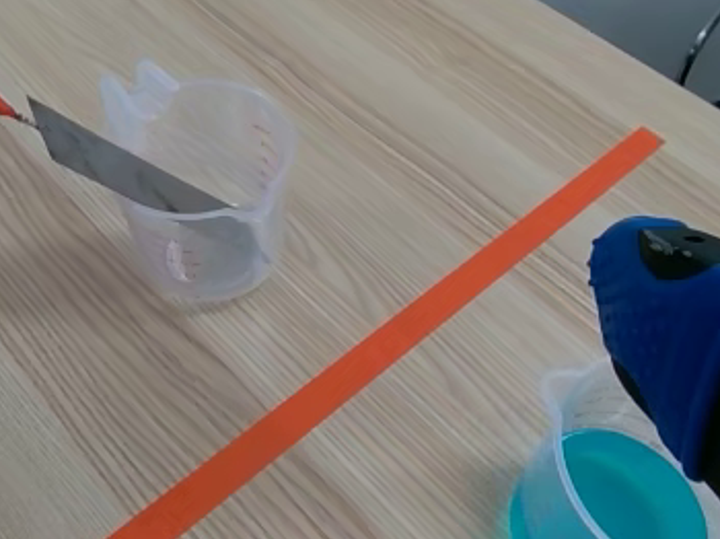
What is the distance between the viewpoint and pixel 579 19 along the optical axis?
1.039 metres

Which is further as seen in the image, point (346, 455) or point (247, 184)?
point (247, 184)

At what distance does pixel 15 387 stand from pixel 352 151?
0.242 meters

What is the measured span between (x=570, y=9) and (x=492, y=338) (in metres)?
0.728

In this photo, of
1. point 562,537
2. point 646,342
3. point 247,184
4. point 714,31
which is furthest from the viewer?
point 714,31

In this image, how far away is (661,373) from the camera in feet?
0.334

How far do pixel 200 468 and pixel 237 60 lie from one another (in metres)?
0.294

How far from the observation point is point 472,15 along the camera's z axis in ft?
2.008

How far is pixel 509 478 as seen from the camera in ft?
1.272

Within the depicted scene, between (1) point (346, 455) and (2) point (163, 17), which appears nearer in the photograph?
(1) point (346, 455)

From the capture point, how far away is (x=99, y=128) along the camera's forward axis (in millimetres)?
495

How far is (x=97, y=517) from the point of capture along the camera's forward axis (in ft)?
1.161

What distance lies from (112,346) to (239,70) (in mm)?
226

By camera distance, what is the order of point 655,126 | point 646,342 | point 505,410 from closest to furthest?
point 646,342 → point 505,410 → point 655,126

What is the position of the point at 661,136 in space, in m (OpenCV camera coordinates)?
(0.205, -0.091, 0.550)

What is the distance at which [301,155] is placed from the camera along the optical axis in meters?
0.501

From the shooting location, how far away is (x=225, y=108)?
1.350ft

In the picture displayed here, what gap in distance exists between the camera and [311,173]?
0.493 meters

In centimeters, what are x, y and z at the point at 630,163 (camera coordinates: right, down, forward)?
(17.7, -7.0, 53.0)

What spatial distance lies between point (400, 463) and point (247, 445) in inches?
2.83

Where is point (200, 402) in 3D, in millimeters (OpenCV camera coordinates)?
(-77, 64, 393)

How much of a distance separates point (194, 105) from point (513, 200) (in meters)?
0.204

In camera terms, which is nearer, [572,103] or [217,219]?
[217,219]
